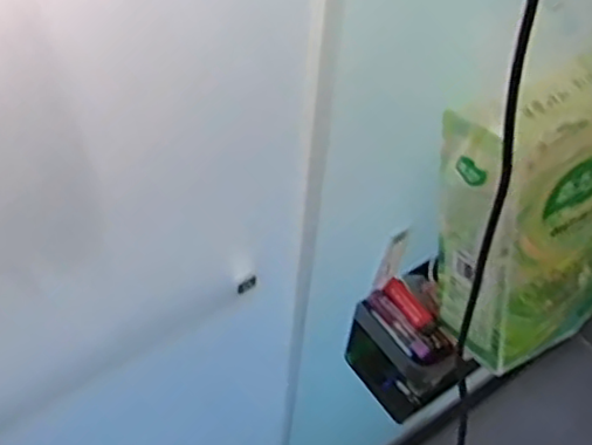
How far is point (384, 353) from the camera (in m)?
0.785
